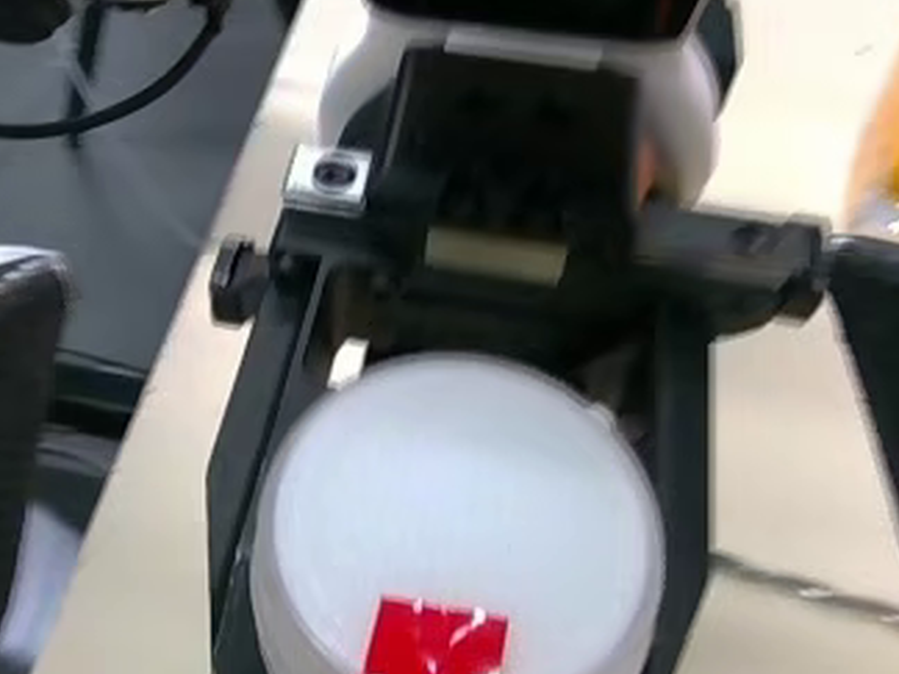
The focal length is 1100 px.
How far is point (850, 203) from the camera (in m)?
0.38
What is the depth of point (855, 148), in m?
0.40
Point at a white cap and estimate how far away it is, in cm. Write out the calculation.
Position in the image: (459, 481)
Edges: (253, 576), (661, 576)
Apparent size = 661 − 253 = 408 px
True size ≈ 3.7 cm
Distance = focal length × true size ÷ apparent size = 1100 × 3.7 ÷ 408 = 10.0 cm
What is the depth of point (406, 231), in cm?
14.2
